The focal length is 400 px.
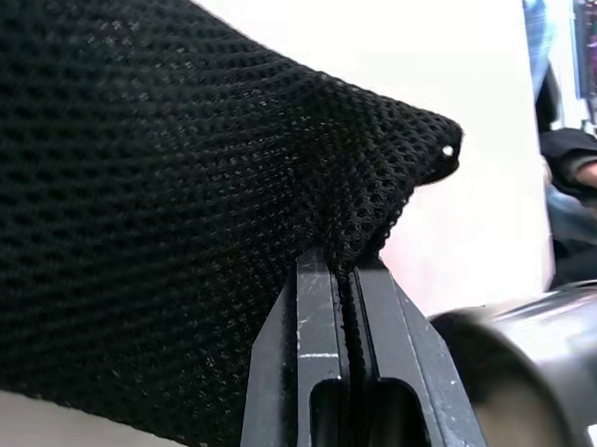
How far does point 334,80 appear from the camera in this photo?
109mm

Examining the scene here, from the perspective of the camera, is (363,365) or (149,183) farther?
(149,183)

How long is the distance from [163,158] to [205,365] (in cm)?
4.8

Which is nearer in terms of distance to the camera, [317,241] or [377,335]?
[377,335]

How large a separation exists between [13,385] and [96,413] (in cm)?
1.7

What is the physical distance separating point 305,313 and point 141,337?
0.041 m

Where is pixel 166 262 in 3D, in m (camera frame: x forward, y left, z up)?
(0.086, 0.029, -0.009)

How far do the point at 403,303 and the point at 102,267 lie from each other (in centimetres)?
5.9

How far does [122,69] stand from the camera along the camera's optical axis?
3.13 inches

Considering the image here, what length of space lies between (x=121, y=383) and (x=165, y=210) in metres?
0.038

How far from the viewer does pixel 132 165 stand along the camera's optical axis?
3.22 inches

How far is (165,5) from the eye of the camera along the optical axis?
8.8 centimetres

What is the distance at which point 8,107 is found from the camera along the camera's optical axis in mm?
71

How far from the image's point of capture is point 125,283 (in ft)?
0.266

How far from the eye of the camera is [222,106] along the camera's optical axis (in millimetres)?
97

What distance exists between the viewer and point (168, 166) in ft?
0.285

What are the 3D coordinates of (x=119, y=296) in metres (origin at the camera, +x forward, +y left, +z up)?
(0.081, 0.037, -0.015)

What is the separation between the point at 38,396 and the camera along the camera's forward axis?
0.078 meters

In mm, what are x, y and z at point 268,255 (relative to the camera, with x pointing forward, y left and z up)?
(100, 7, -8)

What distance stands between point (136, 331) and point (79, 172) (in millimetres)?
35
